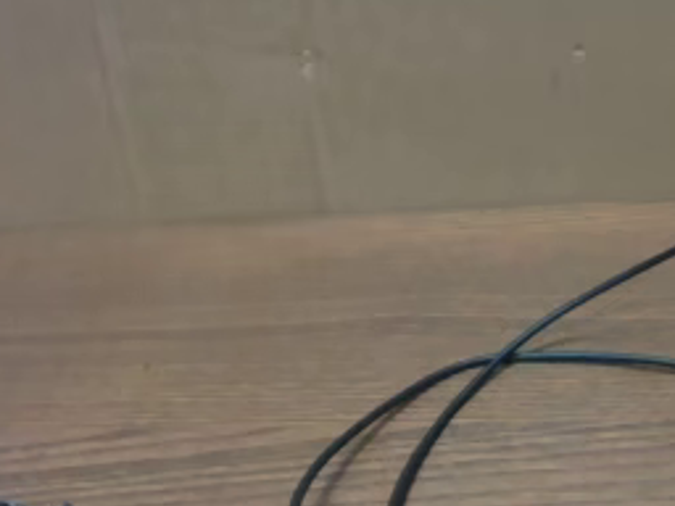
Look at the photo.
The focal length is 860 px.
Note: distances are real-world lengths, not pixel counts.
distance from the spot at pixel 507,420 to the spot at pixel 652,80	29.1cm
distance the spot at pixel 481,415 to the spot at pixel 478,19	29.1cm
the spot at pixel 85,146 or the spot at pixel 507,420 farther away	the spot at pixel 85,146
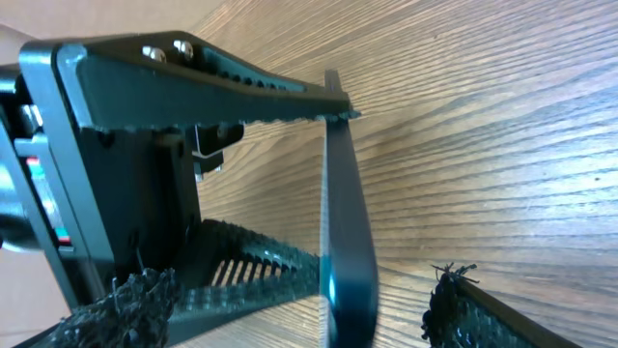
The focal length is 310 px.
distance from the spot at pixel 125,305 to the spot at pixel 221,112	5.5cm
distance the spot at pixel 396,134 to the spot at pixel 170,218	18.1cm
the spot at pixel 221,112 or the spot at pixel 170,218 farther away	the spot at pixel 170,218
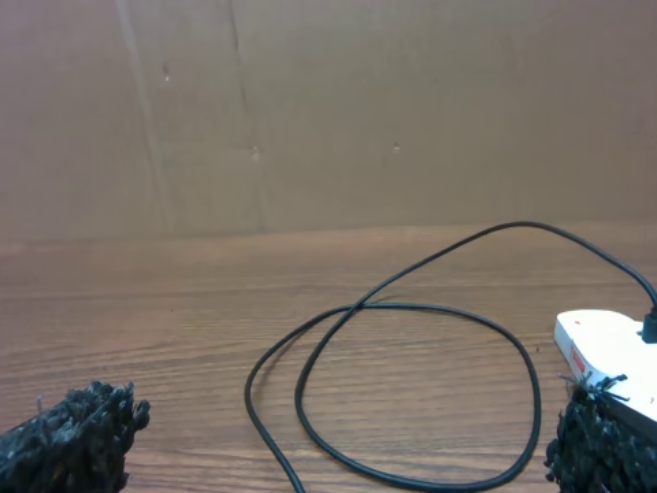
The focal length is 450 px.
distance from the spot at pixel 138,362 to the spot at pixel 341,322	18.9cm
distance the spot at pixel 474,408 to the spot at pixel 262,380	17.1cm
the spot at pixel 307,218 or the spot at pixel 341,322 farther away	the spot at pixel 307,218
